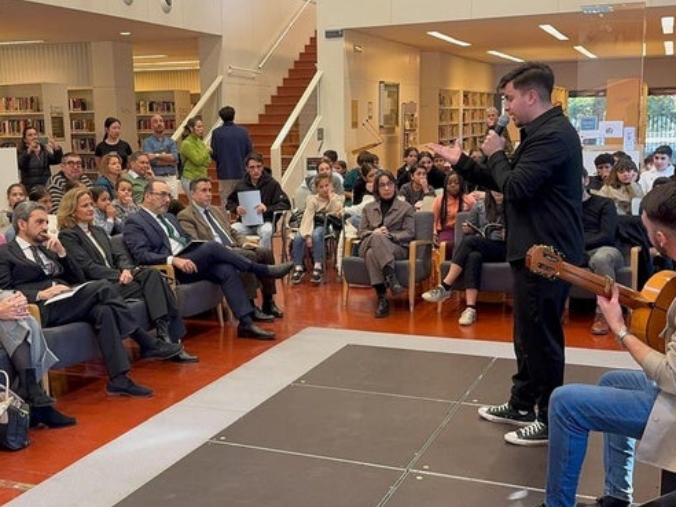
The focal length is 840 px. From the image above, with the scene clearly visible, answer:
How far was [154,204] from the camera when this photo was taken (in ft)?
21.0

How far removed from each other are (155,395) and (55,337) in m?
0.70

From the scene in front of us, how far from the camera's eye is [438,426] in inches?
171

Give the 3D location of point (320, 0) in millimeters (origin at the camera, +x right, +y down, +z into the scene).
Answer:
(-272, -3949, 13158)

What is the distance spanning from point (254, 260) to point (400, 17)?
22.1 ft

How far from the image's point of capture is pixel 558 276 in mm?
3330

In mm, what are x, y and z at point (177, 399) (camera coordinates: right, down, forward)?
(-957, 871, 4961)

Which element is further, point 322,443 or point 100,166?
point 100,166

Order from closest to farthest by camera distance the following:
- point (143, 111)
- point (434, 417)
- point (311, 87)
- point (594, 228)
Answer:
point (434, 417), point (594, 228), point (311, 87), point (143, 111)

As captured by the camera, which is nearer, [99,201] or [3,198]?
[99,201]

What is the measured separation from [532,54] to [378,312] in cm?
1419

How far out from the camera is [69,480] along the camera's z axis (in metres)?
3.77

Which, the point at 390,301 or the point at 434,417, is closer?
the point at 434,417

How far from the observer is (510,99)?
12.7 feet

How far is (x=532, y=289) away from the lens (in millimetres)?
3834

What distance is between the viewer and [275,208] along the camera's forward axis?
899cm

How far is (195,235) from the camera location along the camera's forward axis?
267 inches

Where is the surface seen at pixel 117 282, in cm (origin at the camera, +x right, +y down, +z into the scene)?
(-151, 20, 566)

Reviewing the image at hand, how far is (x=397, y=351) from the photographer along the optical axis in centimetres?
585

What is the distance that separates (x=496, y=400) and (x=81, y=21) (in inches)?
361

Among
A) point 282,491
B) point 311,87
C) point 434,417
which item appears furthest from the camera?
point 311,87

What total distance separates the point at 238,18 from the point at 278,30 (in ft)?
4.97

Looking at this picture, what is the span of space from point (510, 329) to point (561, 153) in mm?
3159
